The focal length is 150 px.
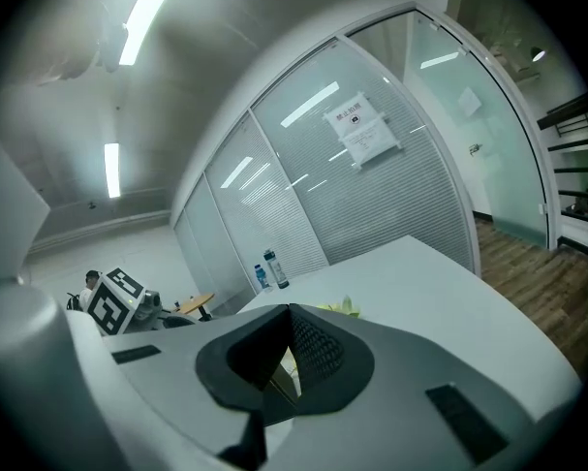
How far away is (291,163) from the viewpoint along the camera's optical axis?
1.164 meters

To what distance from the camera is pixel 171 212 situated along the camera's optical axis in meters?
2.858

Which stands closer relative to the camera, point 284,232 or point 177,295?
point 284,232

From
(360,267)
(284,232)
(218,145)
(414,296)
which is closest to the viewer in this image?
(414,296)

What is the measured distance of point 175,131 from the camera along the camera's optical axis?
189.8 centimetres

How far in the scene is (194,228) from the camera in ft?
7.781

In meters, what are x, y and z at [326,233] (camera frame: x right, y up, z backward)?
(0.266, 0.019, -1.163)

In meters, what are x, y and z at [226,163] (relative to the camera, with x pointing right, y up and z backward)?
(-0.827, 0.884, -1.569)

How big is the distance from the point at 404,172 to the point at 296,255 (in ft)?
3.538

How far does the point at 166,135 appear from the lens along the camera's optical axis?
186.0 centimetres

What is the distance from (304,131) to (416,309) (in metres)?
1.289

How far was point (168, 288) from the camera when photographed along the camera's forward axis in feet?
8.579

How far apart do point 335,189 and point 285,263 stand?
2.755 ft

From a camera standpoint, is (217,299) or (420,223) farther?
(217,299)

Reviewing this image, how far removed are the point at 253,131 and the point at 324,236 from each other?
126.9 cm

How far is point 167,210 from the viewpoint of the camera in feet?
9.239

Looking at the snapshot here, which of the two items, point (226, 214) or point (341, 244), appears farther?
point (226, 214)

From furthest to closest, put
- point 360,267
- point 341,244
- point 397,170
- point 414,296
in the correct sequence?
point 341,244 → point 397,170 → point 360,267 → point 414,296

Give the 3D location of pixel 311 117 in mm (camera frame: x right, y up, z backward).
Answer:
(145, 937, -967)

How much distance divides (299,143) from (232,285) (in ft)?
6.843

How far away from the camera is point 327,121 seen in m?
0.919

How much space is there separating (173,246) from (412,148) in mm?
4475

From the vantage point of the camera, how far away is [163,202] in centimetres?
293.5
